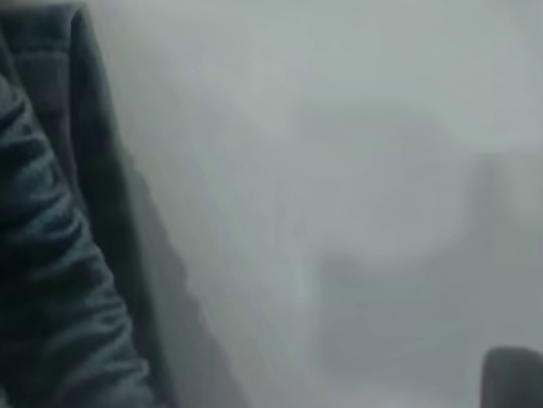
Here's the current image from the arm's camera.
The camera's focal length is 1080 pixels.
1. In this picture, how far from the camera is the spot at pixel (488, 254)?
218 millimeters.
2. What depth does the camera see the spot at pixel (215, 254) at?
225 millimeters.
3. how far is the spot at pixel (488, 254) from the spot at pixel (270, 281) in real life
45 millimeters.
